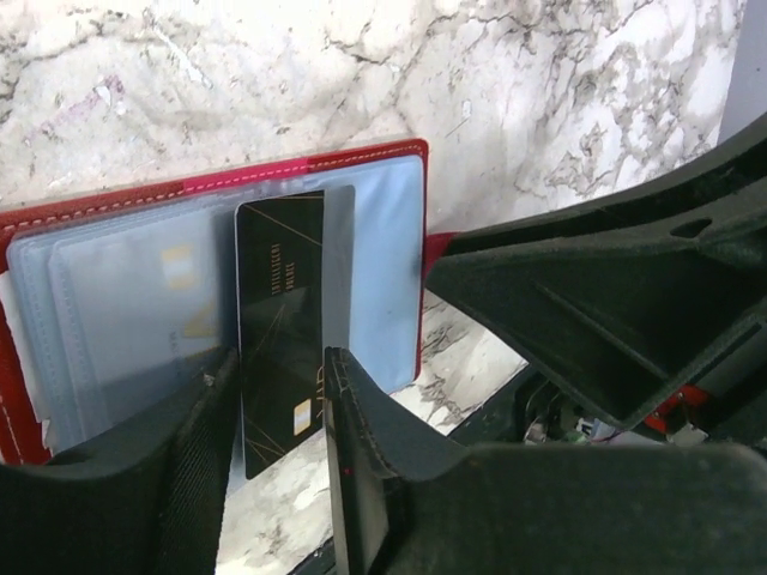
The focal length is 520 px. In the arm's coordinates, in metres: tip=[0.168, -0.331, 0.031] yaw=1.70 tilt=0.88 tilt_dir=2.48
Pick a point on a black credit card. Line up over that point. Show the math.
Black credit card: pixel (278, 222)
Where the gripper would land: (260, 347)
Error right in the image: about 0.005 m
Error up in the image: about 0.038 m
Image right, in the arm's axes = (cos(yaw), sin(yaw)) = (cos(1.70), sin(1.70)) = (-0.129, 0.992)
Image up, in the arm's axes = (-sin(yaw), cos(yaw)) = (-0.992, -0.129)
Move = error right * image right + error up * image up = 0.005 * (-0.129, 0.992) + 0.038 * (-0.992, -0.129) = (-0.038, 0.000) m
New position = tip + move = (0.168, -0.331) + (-0.038, 0.000) = (0.130, -0.331) m
Length of the move = sqrt((-0.038)^2 + 0.000^2) = 0.038 m
Lined up before moving (within 0.02 m)? 0.038 >= 0.02, so no
